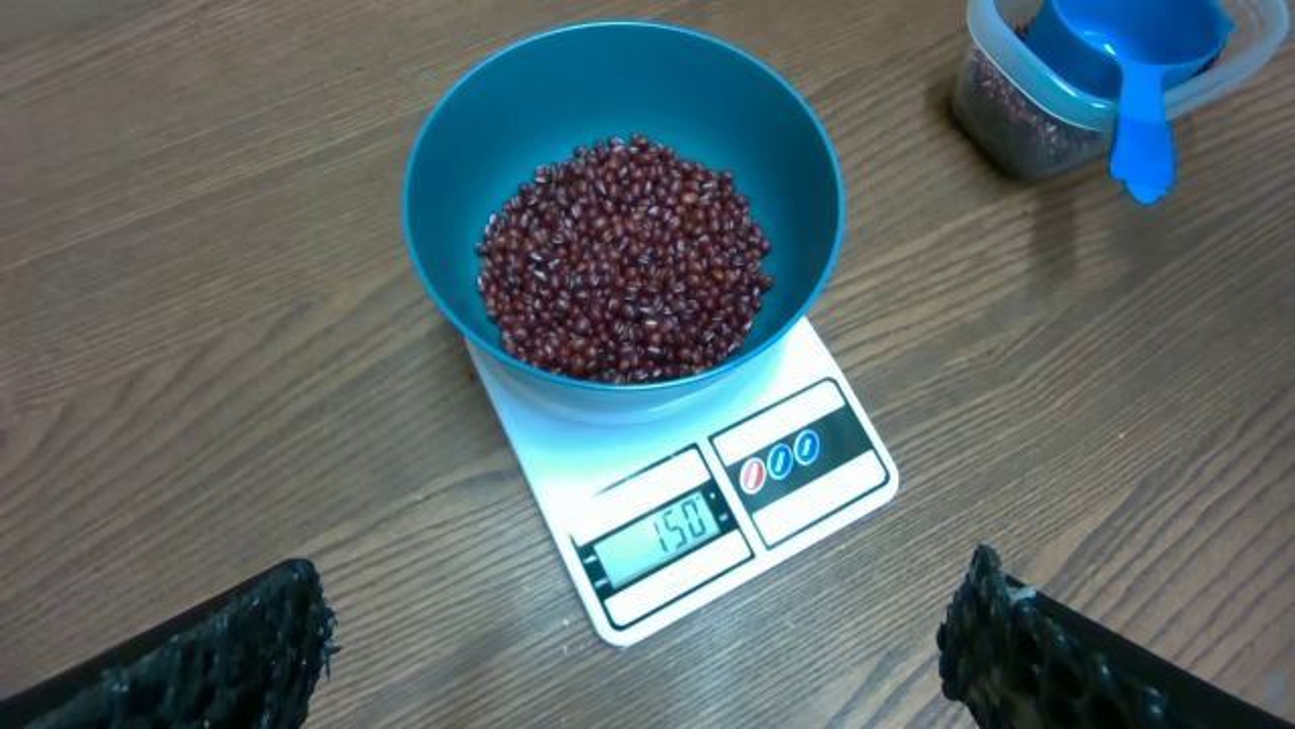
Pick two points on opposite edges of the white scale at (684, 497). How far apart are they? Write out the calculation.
True size ~ 15.1 cm
Opposite edges: (536, 500), (827, 355)
Apparent size = sqrt((827 - 536)**2 + (500 - 355)**2) = 325 px
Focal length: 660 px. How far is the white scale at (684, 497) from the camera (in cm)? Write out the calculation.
Depth = focal length * true size / apparent size = 660 * 15.1 / 325 = 30.7 cm
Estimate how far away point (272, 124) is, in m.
0.381
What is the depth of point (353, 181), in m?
0.368
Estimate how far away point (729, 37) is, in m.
0.421
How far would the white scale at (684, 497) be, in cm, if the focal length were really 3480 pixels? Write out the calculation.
Depth = focal length * true size / apparent size = 3480 * 15.1 / 325 = 161.7 cm
